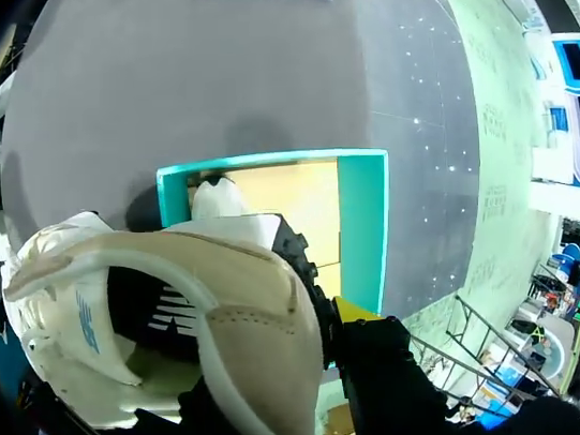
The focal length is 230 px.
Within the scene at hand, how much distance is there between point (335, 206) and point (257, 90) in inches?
10.37

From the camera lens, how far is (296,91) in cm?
37.7

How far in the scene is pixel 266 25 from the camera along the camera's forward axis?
0.328 metres

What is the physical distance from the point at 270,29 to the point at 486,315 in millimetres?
4362

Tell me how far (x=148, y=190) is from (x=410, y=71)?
0.643 meters

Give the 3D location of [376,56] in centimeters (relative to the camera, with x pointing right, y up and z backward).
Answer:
(19.0, 37.4, -40.0)

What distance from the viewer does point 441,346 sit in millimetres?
2118

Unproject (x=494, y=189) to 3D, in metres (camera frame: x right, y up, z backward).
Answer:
(2.367, 0.336, -1.836)

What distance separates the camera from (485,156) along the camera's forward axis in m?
1.694

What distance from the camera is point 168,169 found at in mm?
225

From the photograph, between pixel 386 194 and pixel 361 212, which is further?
pixel 361 212

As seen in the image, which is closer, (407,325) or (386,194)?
(386,194)

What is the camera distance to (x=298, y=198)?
413 millimetres

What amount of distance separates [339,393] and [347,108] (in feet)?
7.790

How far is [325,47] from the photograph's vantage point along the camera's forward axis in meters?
0.368

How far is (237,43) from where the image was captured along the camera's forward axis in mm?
326
